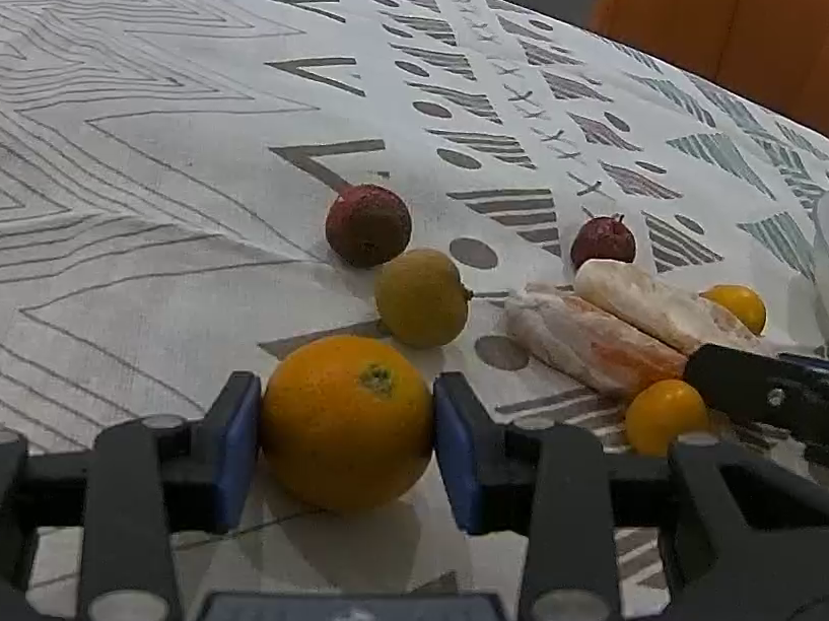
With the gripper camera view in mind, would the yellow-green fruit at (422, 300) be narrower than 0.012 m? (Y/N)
N
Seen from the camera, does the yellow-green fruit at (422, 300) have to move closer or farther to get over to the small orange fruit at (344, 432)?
closer
